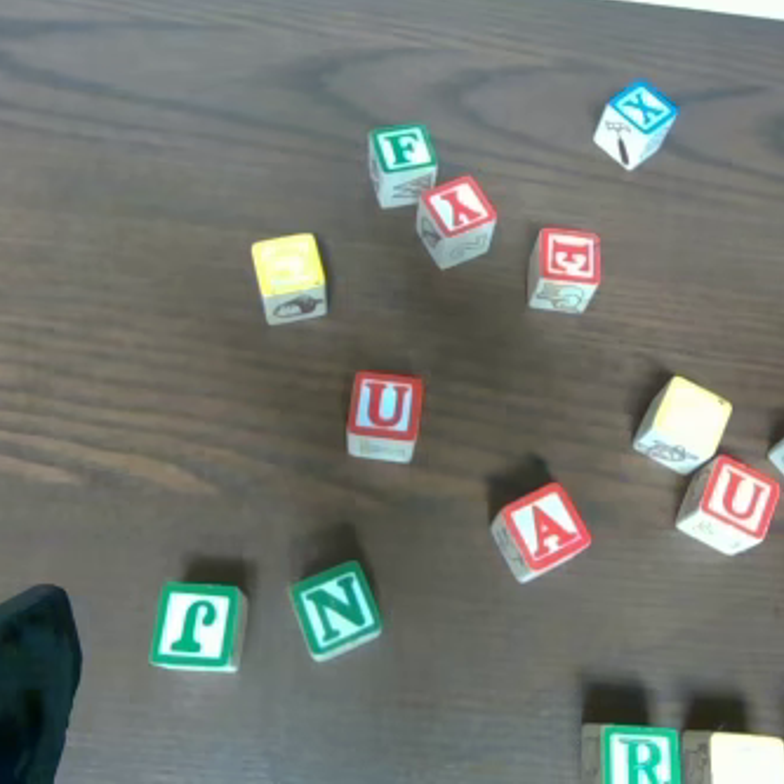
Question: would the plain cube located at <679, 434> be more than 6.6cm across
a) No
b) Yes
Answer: a)

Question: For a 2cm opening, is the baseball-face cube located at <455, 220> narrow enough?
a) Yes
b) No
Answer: b)

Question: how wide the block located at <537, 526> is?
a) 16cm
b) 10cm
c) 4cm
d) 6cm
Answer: c)

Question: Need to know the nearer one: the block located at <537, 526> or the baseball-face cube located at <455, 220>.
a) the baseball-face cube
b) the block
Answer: b)

